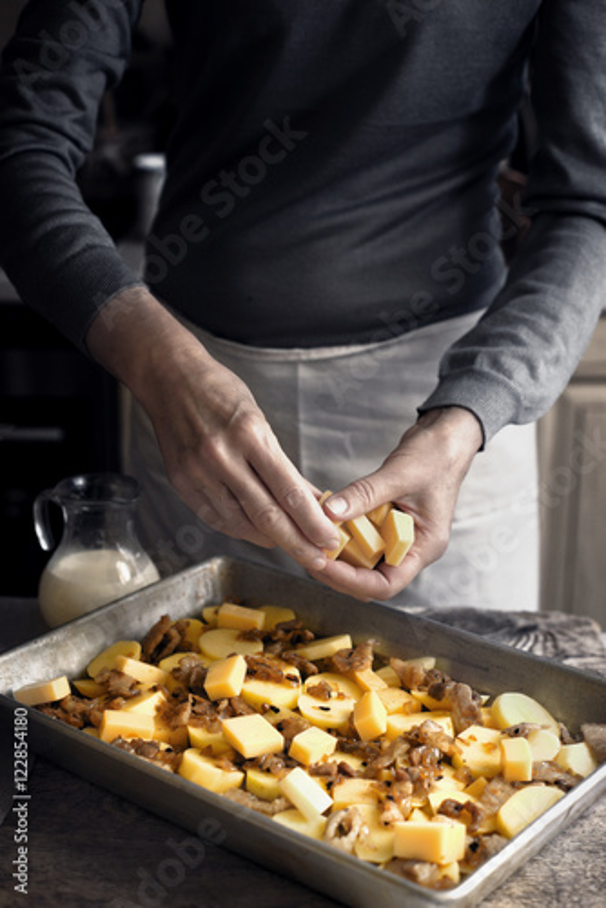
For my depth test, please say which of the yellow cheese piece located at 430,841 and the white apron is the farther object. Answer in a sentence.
Of the pair the yellow cheese piece located at 430,841 and the white apron, the one farther out is the white apron.

